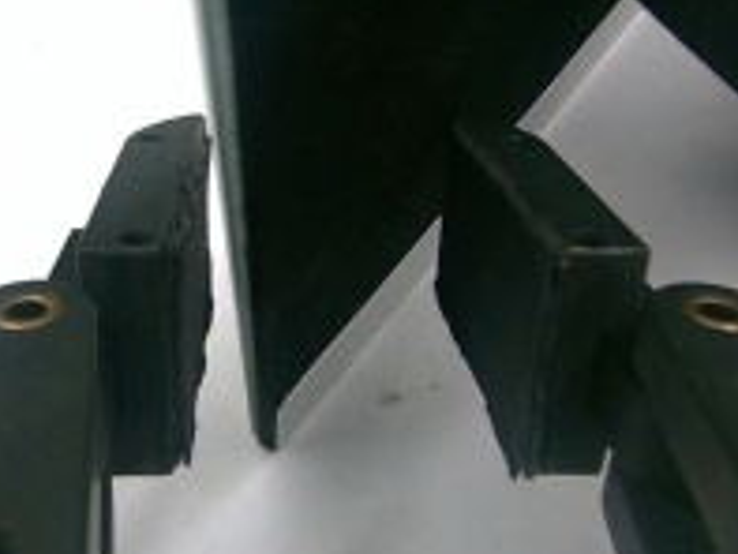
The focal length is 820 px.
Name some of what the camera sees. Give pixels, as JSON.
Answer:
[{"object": "flat black upright panel", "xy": [346, 54]}]

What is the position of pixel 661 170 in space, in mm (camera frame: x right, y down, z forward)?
(59, -22, 173)

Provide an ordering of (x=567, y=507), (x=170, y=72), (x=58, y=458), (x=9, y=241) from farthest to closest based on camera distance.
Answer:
1. (x=170, y=72)
2. (x=9, y=241)
3. (x=567, y=507)
4. (x=58, y=458)

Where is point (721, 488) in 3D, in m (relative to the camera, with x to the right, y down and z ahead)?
(0.026, 0.016, 0.065)

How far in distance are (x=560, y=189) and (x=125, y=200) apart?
49 millimetres

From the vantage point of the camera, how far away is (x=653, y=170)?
0.174m

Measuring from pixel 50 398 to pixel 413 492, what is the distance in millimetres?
88

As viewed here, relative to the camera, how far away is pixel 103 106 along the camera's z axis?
0.662 ft

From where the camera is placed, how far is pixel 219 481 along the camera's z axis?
0.145m

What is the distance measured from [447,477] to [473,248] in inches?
2.12

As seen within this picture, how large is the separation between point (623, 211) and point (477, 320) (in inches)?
3.04

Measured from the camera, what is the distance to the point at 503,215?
0.309 feet

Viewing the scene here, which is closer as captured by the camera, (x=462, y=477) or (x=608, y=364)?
(x=608, y=364)

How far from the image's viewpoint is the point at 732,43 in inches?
4.79

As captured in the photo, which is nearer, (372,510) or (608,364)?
(608,364)

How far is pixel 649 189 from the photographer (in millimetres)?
171

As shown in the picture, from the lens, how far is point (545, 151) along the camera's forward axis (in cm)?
10.3

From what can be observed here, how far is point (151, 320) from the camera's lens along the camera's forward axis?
80mm
